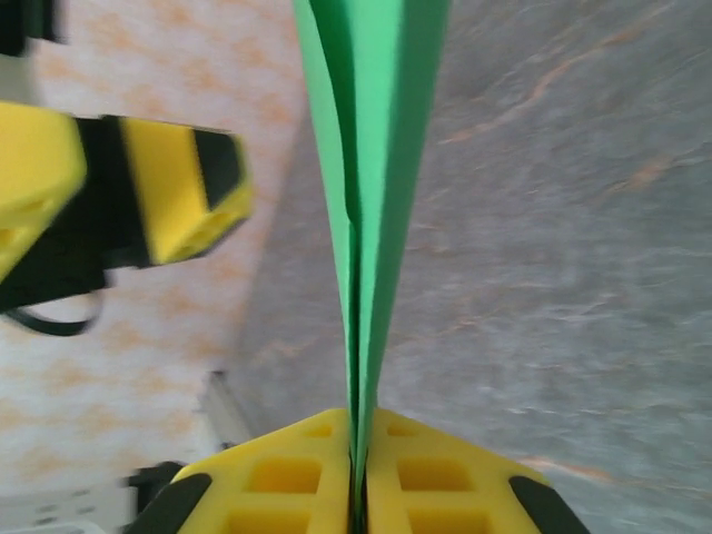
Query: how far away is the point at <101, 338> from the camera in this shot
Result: 672 mm
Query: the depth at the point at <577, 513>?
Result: 232 mm
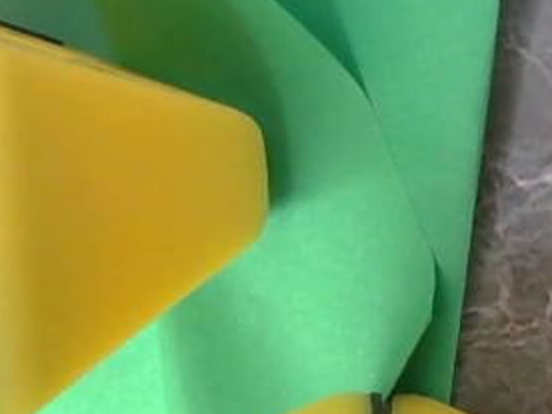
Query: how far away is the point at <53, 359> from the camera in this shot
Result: 73 mm
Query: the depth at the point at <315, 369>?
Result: 98 mm
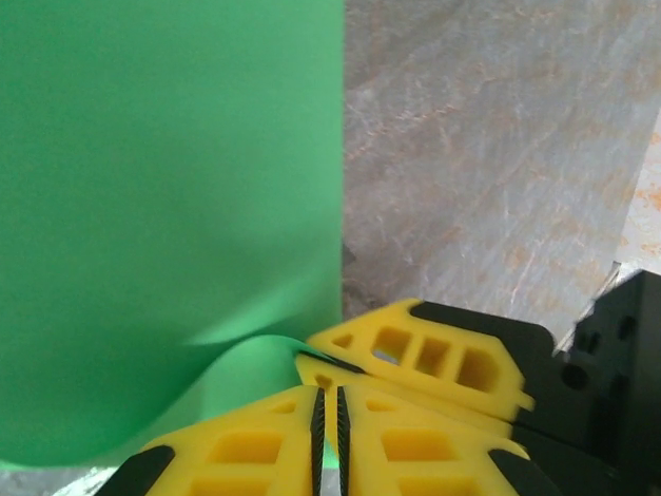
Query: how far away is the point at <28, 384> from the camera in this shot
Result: 79 mm
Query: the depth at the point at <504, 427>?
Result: 99 mm
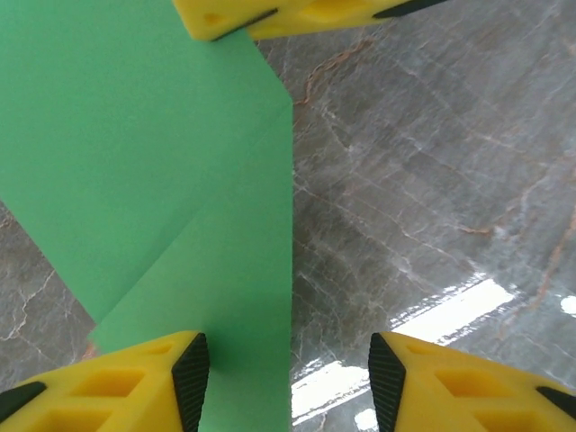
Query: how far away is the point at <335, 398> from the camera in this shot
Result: 129 mm
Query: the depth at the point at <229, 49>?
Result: 76 mm
